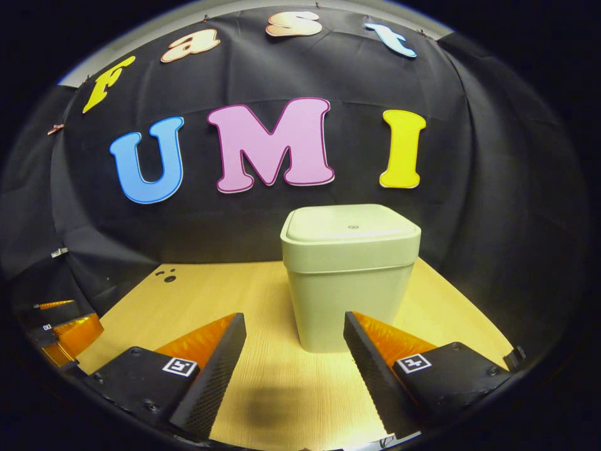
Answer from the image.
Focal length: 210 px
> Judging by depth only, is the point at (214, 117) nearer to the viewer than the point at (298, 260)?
No.
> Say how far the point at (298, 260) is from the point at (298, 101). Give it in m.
0.481 m.
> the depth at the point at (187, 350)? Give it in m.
0.076 m.
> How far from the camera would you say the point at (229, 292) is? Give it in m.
0.578 m.
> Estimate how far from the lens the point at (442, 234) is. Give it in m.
0.685 m.
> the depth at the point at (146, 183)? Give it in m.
0.509 m.
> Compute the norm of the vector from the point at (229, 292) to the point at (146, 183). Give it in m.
0.496 m.
